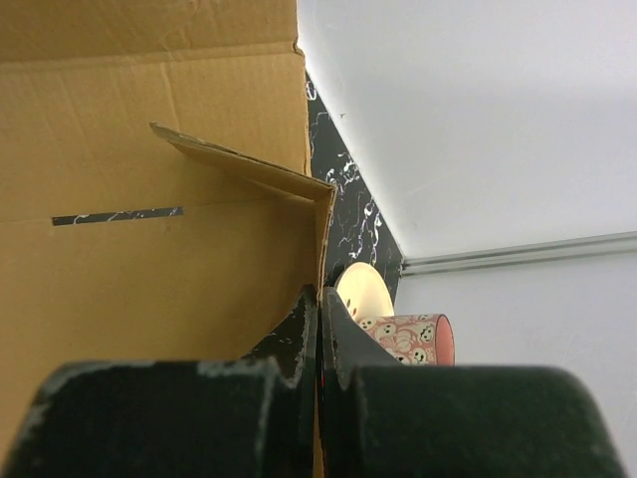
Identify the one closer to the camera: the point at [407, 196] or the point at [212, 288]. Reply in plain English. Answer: It's the point at [212, 288].
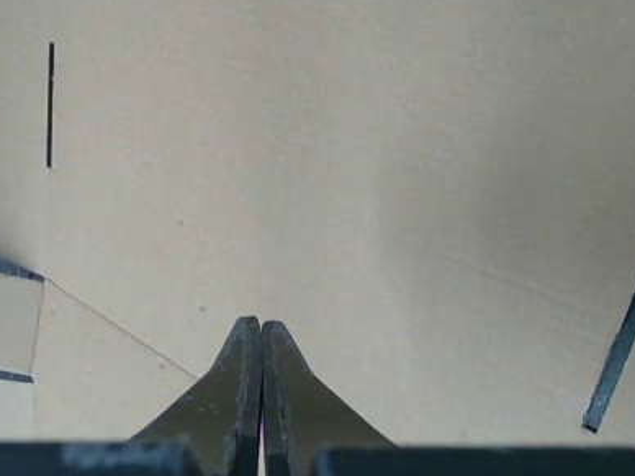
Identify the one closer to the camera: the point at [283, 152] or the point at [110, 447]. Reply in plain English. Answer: It's the point at [110, 447].
